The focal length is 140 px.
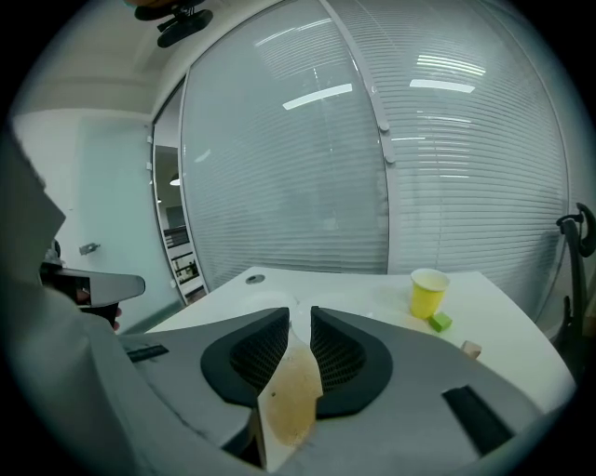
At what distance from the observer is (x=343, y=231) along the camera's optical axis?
0.440 meters

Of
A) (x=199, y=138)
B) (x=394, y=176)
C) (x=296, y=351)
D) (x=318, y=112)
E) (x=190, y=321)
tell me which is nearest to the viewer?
(x=296, y=351)

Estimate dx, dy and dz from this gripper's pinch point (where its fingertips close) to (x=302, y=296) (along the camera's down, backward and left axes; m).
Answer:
(0.095, -0.219, -0.017)

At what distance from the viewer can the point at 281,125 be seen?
0.427 metres

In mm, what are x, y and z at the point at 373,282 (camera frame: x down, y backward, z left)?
(121, -329, -197)

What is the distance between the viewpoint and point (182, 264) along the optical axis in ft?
5.514

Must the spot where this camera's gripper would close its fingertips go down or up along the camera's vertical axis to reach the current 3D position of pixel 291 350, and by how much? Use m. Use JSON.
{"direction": "down", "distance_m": 0.128}

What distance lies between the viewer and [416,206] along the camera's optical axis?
33.4 centimetres

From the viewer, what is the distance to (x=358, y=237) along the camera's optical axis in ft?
1.394

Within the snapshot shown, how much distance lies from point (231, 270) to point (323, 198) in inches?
23.84

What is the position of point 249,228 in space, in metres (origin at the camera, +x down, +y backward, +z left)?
(-0.032, -0.586, 0.212)

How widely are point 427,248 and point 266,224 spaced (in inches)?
22.46

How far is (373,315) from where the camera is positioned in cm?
22.3

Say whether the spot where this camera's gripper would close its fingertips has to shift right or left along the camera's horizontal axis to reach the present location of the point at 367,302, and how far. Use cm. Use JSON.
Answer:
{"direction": "right", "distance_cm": 15.3}

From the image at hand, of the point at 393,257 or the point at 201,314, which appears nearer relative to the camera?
the point at 201,314

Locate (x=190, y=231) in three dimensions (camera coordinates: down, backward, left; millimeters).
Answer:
(-25, -794, 711)

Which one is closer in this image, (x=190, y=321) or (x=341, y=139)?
(x=190, y=321)

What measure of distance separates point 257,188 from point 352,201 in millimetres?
357

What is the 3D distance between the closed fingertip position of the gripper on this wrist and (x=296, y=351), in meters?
0.147

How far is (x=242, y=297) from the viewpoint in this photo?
0.342 metres

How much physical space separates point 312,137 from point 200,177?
63.8 cm

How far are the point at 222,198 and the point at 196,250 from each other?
46.9 cm

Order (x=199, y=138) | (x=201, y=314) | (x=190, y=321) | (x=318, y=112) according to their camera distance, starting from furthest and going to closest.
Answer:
(x=199, y=138), (x=318, y=112), (x=201, y=314), (x=190, y=321)

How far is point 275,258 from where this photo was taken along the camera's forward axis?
0.570 metres

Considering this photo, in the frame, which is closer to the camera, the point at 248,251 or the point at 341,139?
the point at 341,139

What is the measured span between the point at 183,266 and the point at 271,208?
205.4cm

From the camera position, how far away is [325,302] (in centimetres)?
28.2
